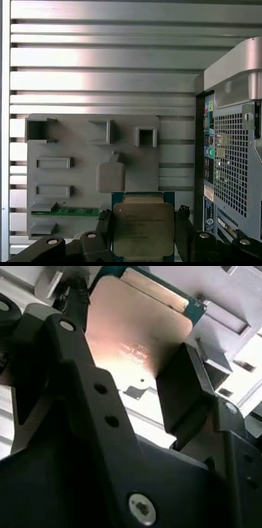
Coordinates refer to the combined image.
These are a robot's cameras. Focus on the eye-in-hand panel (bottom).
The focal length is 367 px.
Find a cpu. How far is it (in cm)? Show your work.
Position in the image: (143, 326)
Edges: (88, 303), (173, 353)
Span in the image = sqrt((173 - 88)^2 + (353 - 303)^2) = 99 px
Actual span: about 4.2 cm
Distance = focal length * actual span / span in the image = 367 * 4.2 / 99 = 15.6 cm
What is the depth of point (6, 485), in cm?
6.4
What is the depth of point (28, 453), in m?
0.073
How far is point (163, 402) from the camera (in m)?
0.151
